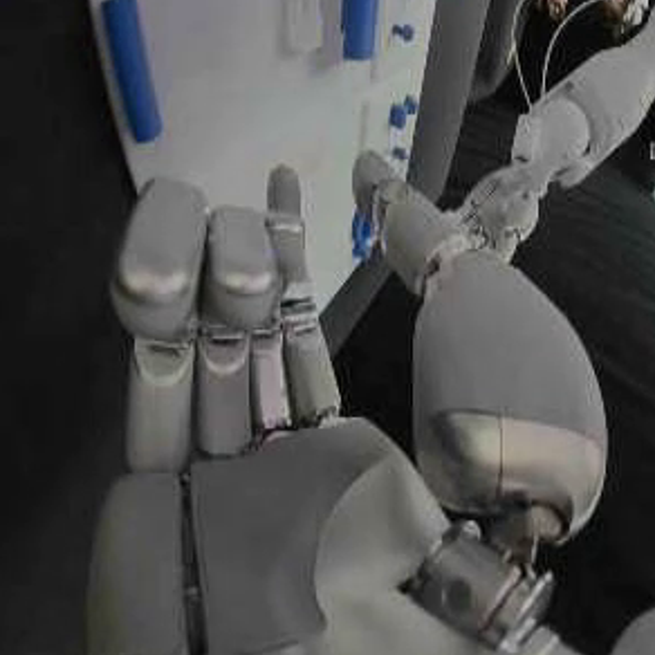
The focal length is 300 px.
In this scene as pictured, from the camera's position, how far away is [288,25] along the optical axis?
0.469ft

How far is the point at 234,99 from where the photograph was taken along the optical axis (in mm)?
145

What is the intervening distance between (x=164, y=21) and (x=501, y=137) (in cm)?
253.6

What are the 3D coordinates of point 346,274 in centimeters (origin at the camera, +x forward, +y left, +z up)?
(41.7, -2.7, 5.8)

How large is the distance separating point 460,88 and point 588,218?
162.0cm

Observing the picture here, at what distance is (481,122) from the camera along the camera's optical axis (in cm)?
201.5

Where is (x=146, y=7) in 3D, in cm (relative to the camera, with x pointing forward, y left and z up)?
(8.3, 8.1, 10.3)

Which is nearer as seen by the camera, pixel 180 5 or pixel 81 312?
pixel 180 5

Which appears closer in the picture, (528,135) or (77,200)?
(77,200)

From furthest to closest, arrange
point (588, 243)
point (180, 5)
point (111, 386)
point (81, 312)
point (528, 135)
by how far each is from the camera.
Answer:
point (588, 243)
point (528, 135)
point (111, 386)
point (81, 312)
point (180, 5)

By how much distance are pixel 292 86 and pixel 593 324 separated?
1.343 meters

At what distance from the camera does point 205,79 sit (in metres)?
0.125

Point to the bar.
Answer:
[131, 68]

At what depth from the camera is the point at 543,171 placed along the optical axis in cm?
29.9

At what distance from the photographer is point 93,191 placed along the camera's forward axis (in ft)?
0.367

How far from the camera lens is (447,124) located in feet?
1.834

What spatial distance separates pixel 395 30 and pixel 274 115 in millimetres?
154

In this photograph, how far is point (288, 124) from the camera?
0.188 metres
